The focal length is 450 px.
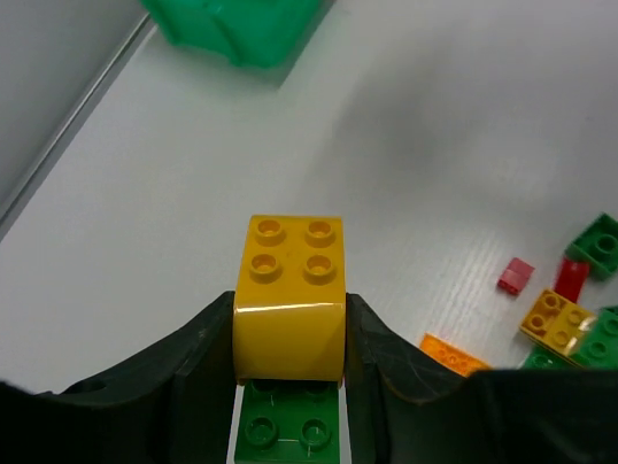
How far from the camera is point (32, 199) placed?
0.47 m

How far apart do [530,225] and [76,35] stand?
52.2 centimetres

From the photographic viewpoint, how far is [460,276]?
328 mm

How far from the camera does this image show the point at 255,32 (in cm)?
40.3

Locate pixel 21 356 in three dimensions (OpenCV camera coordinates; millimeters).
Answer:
(-266, 115, 404)

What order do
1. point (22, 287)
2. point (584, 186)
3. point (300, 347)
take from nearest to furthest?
point (300, 347), point (584, 186), point (22, 287)

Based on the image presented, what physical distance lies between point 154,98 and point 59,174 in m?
0.13

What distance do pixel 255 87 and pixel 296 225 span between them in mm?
331

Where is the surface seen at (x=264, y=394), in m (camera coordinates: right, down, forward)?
(-0.014, 0.051, 0.137)

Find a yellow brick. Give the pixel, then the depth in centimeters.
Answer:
(293, 260), 13.8 centimeters

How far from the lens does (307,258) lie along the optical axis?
5.25 inches

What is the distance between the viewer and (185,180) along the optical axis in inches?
16.83

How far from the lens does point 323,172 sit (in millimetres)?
391

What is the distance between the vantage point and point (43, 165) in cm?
51.2

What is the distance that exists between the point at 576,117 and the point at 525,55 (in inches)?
2.82

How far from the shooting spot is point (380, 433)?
2.41 inches

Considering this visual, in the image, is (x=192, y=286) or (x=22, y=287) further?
(x=22, y=287)

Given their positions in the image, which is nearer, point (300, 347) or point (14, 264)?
point (300, 347)
